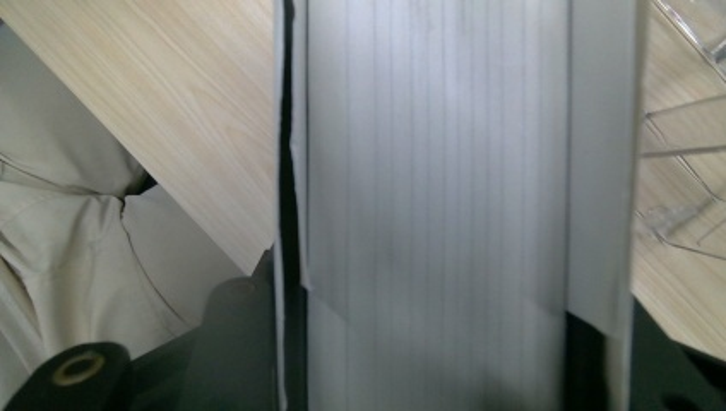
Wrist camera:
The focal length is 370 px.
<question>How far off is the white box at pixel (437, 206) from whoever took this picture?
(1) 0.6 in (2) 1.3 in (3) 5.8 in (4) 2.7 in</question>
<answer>(4) 2.7 in</answer>
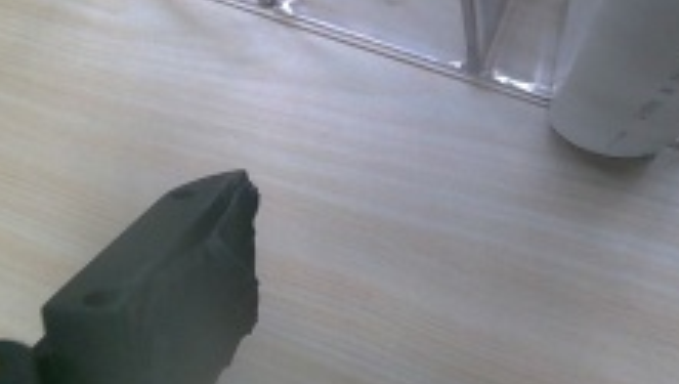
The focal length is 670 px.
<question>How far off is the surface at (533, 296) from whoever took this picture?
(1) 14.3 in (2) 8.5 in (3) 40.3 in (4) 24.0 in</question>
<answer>(2) 8.5 in</answer>
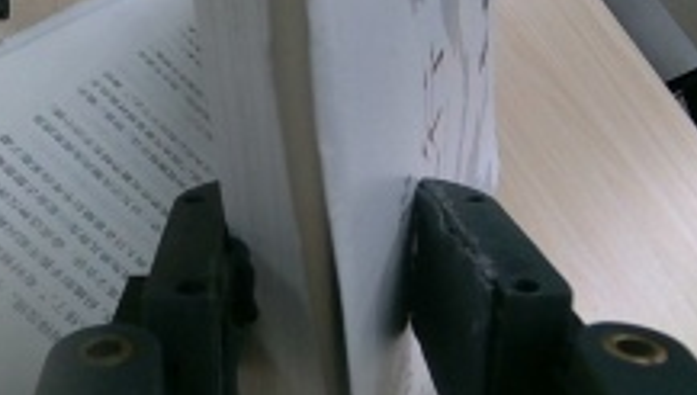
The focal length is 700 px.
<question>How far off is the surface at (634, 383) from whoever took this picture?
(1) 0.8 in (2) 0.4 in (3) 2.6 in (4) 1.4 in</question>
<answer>(3) 2.6 in</answer>
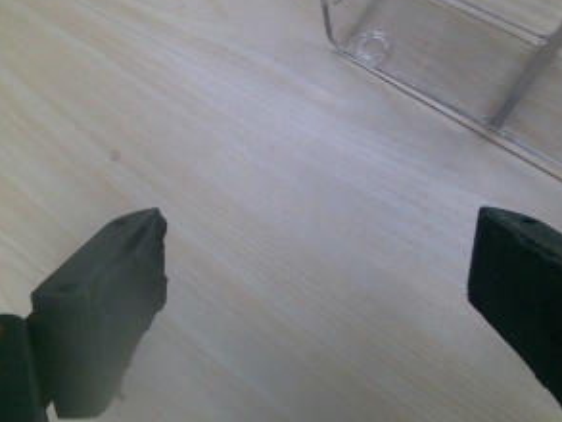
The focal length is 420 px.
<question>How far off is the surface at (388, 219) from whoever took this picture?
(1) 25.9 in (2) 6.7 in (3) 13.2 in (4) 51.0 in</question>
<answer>(2) 6.7 in</answer>
